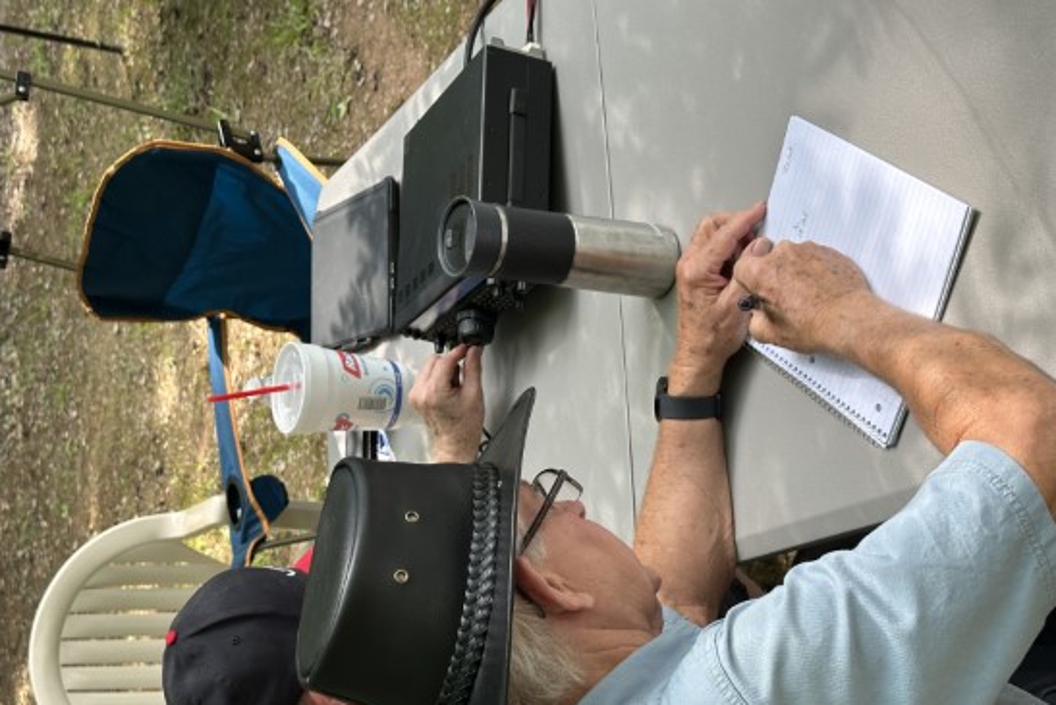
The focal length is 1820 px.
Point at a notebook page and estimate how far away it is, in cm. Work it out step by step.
Location: (877, 244)
Edge pixels: (850, 143), (881, 445)
Apparent span = sqrt((881 - 850)^2 + (445 - 143)^2) = 304 px
Actual span ≈ 25.5 cm
Distance from the camera = focal length * actual span / apparent span = 1820 * 25.5 / 304 = 152.7 cm
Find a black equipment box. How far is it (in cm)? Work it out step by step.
Location: (470, 165)
Edge pixels: (412, 335), (516, 53)
Apparent span = sqrt((516 - 412)^2 + (335 - 53)^2) = 301 px
Actual span ≈ 31.4 cm
Distance from the camera = focal length * actual span / apparent span = 1820 * 31.4 / 301 = 189.9 cm
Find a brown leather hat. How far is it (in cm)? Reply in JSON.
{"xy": [421, 615], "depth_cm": 143.4}
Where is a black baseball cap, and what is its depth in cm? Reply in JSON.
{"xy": [236, 659], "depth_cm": 196.9}
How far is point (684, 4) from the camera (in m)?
1.743
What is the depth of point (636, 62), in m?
1.808
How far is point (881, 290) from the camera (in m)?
1.513
